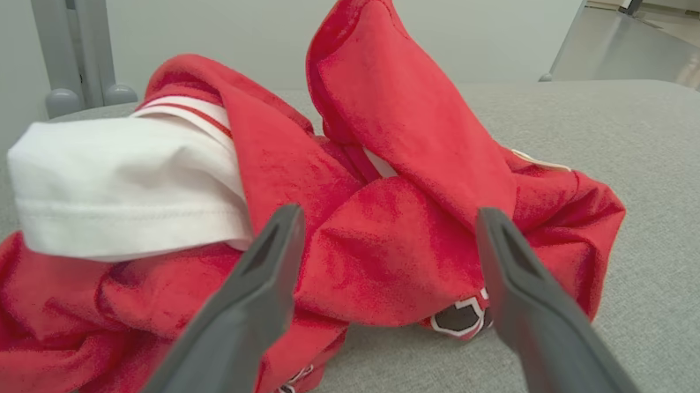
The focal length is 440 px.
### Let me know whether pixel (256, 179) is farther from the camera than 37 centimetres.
no

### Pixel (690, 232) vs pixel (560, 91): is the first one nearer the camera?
yes

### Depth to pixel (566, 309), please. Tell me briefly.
In this image, the depth of pixel (566, 309) is roughly 7.5 centimetres.

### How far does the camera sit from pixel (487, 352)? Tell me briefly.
From where the picture was taken, pixel (487, 352) is about 23.0 centimetres away.

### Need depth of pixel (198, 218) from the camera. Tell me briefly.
Seen from the camera, pixel (198, 218) lies at a depth of 16.9 centimetres.

